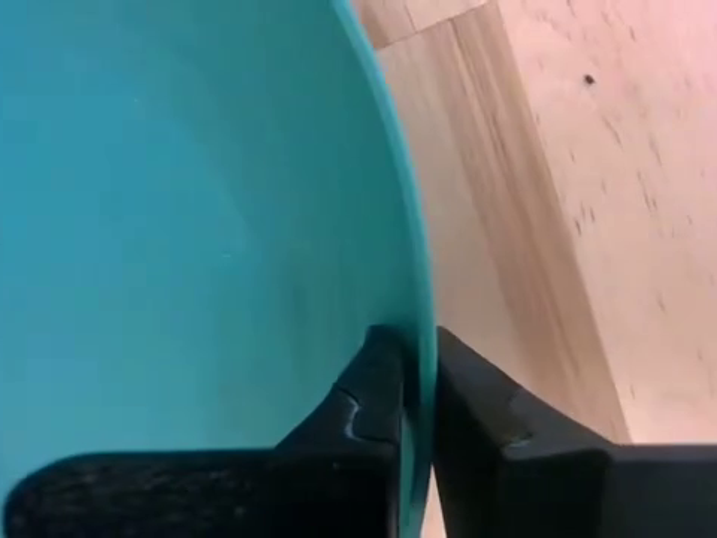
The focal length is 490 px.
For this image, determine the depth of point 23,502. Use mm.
Looks like 36 millimetres.
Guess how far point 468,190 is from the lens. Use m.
It's 0.114 metres away.
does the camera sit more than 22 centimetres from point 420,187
No
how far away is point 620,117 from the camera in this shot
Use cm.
The camera is 10.4 centimetres from point 620,117.
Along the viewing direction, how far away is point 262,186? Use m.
Close to 0.122 metres.
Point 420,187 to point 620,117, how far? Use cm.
roughly 4.7 centimetres
